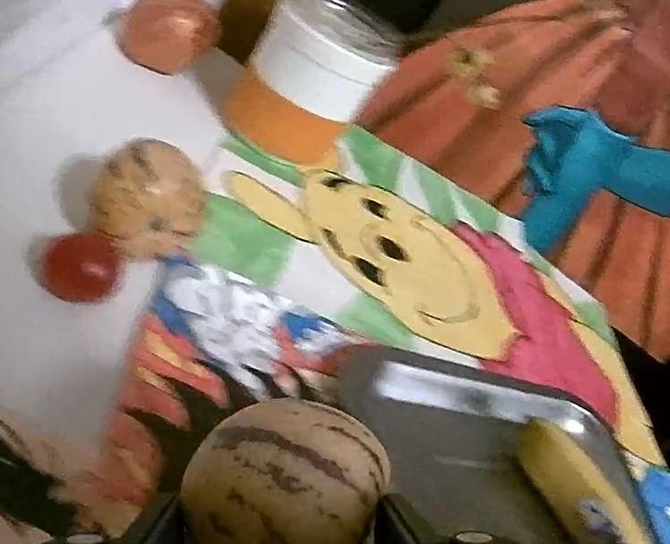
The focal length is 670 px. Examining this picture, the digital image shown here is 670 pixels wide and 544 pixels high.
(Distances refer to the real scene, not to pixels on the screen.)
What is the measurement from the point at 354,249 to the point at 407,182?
0.128 meters

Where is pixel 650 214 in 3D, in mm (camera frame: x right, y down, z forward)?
(411, -83, 800)

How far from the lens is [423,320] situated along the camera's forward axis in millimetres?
401

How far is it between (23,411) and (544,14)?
2.212 ft

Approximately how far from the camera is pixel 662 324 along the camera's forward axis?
89.7 centimetres

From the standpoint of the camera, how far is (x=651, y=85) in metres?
0.709

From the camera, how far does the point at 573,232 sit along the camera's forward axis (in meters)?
0.824

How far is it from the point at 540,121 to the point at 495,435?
20.00 inches

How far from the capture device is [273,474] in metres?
0.133

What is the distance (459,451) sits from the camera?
1.041 feet

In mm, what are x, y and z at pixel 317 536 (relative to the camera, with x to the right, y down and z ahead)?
(-3, 54, 129)

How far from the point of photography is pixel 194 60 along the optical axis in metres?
0.443

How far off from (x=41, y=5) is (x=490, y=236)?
1.290 ft

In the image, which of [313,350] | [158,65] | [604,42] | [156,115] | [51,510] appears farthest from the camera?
[604,42]

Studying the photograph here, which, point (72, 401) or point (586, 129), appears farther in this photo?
point (586, 129)

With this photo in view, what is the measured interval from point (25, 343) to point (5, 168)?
4.13 inches

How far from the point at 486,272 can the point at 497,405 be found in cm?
16.2

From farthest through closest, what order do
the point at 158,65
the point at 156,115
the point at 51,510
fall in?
the point at 158,65 > the point at 156,115 > the point at 51,510

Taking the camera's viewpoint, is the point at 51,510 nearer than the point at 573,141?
Yes

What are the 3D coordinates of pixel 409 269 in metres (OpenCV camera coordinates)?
(0.049, -0.002, 0.437)

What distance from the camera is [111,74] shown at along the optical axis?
1.324ft

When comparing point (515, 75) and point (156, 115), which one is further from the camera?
point (515, 75)

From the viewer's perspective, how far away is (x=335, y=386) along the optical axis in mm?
302
